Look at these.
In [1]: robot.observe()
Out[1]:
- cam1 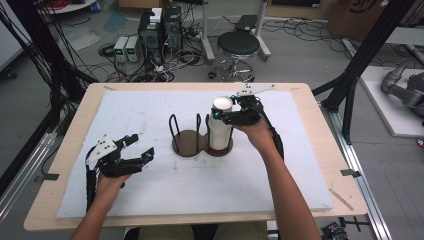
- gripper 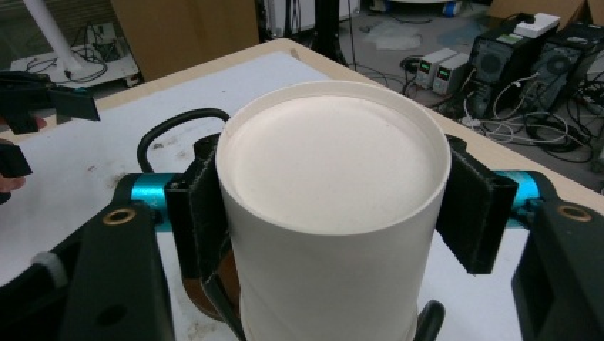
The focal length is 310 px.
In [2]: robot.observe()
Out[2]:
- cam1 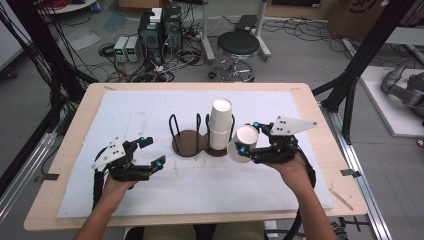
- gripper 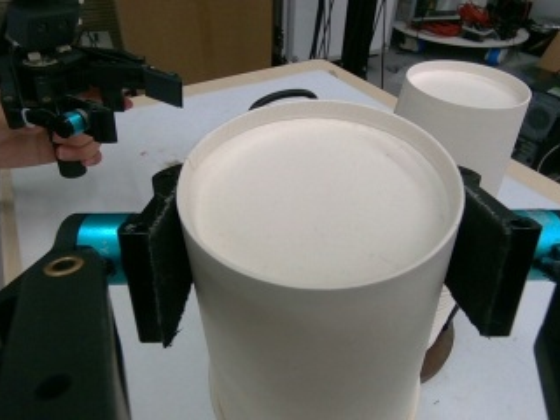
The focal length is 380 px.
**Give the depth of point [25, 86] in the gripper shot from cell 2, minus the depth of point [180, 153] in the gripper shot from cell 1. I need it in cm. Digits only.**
-11.1

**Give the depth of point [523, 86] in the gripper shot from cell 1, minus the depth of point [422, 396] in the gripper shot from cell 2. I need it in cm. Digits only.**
115.9

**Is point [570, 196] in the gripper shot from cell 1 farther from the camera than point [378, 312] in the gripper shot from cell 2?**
yep

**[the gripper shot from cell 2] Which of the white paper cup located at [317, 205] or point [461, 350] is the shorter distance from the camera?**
white paper cup located at [317, 205]

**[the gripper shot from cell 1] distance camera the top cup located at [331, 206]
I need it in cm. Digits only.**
7.3

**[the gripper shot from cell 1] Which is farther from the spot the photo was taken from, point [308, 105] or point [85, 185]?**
point [85, 185]

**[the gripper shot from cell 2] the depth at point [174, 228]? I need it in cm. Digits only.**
8.3

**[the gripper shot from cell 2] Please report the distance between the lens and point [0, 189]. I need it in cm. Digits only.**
41.7

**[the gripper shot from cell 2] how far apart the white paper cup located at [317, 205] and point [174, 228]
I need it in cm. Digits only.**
3.2

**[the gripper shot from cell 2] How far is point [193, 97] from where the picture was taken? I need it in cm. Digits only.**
59.8

